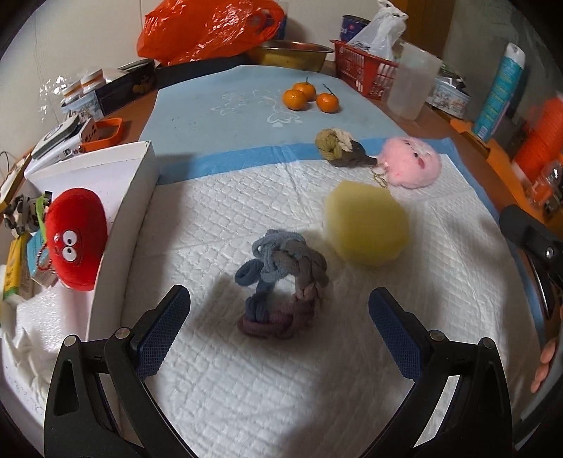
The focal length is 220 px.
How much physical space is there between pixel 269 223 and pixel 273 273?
0.177 feet

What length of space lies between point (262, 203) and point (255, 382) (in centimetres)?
13.3

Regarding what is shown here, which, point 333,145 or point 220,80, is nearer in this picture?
point 333,145

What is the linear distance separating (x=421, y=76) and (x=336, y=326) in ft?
1.278

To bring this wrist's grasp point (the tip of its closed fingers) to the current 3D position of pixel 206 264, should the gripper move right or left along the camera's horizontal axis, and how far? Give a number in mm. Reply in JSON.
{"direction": "left", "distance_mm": 50}

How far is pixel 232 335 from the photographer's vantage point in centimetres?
11.8

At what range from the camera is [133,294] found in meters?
0.123

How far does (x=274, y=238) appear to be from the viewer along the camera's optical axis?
131mm

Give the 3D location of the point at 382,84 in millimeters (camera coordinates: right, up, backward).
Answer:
(203, 286, -318)

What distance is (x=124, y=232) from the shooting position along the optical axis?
122 millimetres

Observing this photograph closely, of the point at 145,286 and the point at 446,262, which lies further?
the point at 446,262

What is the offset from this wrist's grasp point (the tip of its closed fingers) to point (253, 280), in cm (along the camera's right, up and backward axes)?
(-1.6, 0.3, -0.5)

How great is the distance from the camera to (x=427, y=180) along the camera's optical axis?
0.183 meters

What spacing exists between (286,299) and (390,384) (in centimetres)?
9.4

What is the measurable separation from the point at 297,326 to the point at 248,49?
432 millimetres

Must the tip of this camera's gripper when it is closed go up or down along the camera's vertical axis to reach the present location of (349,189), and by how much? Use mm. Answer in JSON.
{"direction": "up", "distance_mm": 64}

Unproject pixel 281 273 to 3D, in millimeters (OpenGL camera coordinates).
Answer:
(2, -24, -121)

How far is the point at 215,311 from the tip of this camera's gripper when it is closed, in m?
0.043

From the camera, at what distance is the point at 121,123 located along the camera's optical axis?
0.773ft

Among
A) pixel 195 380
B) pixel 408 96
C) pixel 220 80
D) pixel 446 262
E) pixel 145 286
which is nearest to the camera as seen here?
pixel 195 380

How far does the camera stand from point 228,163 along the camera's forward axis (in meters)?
0.202

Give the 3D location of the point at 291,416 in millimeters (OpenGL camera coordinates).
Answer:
(7, -108, -91)

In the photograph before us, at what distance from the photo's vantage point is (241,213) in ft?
0.556

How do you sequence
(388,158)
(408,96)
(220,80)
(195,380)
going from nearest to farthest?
(195,380) < (388,158) < (408,96) < (220,80)

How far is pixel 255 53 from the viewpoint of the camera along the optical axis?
1.036ft

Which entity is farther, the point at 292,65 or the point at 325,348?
the point at 292,65

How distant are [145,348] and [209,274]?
80 millimetres
